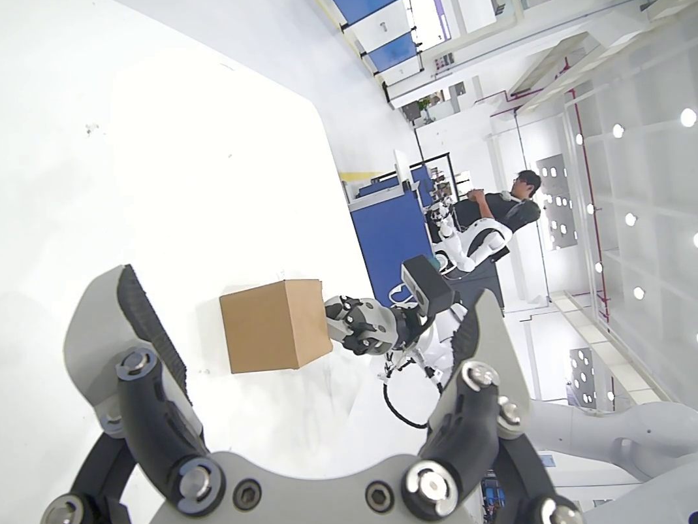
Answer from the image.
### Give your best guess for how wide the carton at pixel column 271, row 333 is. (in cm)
10.6 cm

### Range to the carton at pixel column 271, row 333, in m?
0.299 m

